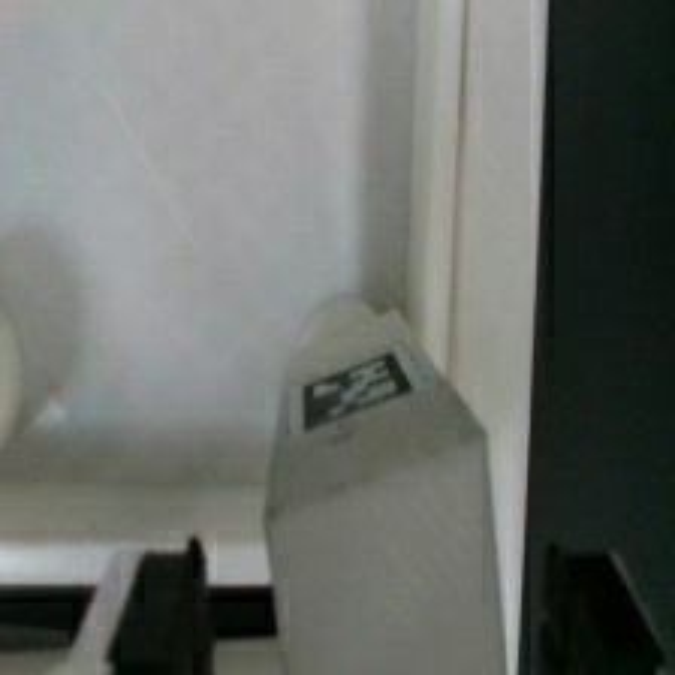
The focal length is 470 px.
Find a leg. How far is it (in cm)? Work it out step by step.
Pixel: (387, 501)
Endpoints: (266, 499), (488, 481)
Apparent size = sqrt((488 - 266)^2 + (499 - 481)^2) = 223 px
Actual size: about 3.1 cm
Depth = focal length * actual size / apparent size = 470 * 3.1 / 223 = 6.5 cm
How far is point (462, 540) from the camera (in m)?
0.07
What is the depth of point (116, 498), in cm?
14.4
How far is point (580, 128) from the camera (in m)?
0.15
